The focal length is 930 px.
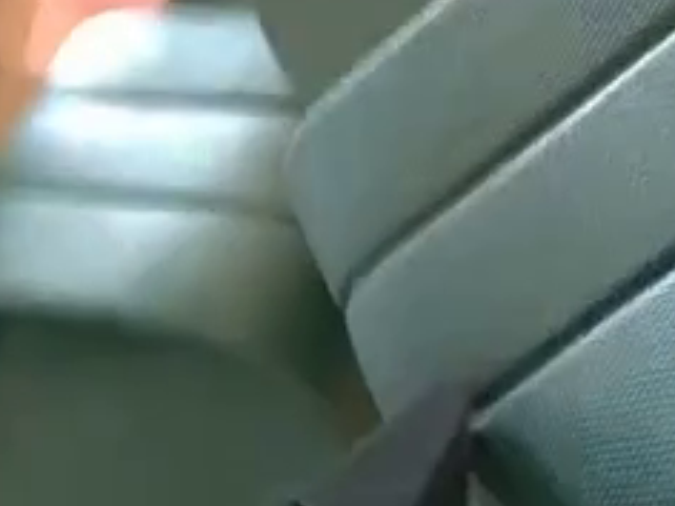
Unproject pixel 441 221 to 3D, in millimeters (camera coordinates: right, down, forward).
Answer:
(13, -4, 114)

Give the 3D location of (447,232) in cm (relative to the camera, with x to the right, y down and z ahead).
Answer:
(1.4, -0.2, 11.3)

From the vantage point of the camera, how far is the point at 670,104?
0.316ft

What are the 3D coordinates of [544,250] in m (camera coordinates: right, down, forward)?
(0.023, 0.000, 0.103)

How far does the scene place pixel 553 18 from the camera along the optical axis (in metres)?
0.11

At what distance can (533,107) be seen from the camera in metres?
0.11

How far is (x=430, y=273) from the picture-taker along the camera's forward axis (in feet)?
0.37

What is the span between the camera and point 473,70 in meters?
0.12

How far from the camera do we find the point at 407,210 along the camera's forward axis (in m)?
0.12

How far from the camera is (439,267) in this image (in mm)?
113

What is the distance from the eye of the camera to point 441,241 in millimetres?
113

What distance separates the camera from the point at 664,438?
8.9cm
